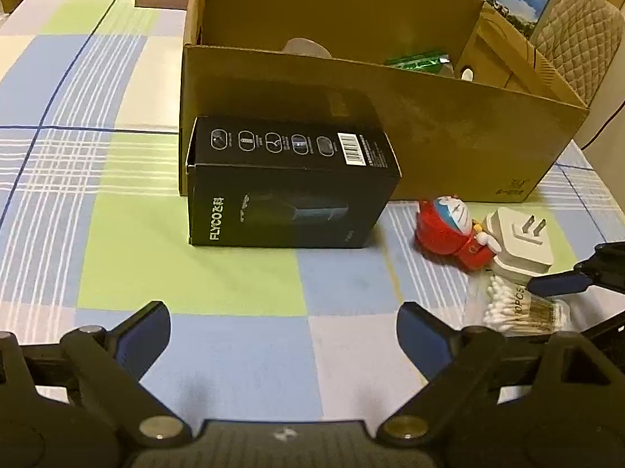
Does the cardboard box at x=486, y=138 or the black box at x=262, y=182 sit farther from the camera? Answer: The cardboard box is further away.
length the black box at x=262, y=182 please
Roughly is fine. Answer: 13 cm.
